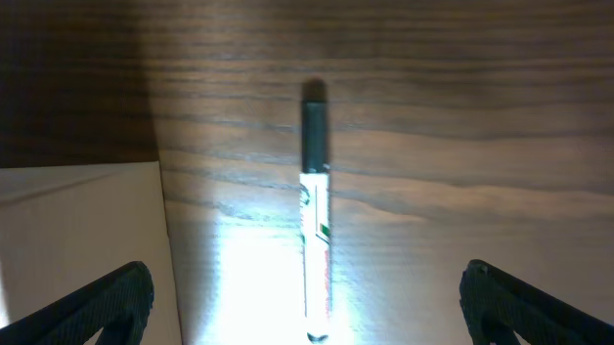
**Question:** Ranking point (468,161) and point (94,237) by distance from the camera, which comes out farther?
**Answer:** point (468,161)

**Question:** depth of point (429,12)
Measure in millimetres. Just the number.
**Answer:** 161

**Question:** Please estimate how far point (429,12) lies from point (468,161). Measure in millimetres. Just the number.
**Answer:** 82

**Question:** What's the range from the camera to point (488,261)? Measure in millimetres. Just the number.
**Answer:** 184

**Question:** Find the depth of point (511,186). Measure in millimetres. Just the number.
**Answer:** 176

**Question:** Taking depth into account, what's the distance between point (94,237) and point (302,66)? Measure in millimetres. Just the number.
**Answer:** 124

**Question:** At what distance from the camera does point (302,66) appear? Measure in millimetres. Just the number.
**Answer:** 168

